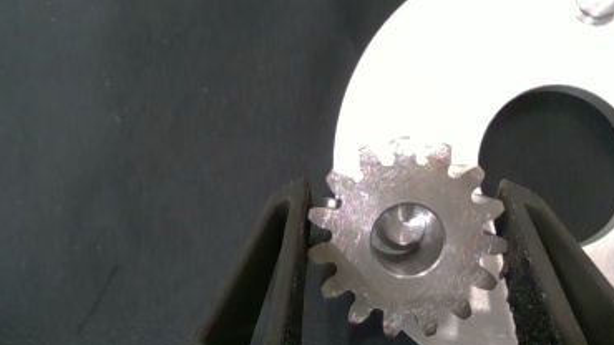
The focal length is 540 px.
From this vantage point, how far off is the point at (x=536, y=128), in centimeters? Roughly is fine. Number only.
17
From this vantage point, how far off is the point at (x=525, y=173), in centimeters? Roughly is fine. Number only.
17
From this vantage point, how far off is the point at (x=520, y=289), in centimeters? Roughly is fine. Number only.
10
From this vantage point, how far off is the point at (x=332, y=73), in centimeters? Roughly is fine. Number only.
18
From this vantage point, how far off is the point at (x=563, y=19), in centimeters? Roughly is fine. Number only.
16
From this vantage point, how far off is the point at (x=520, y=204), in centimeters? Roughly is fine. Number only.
11
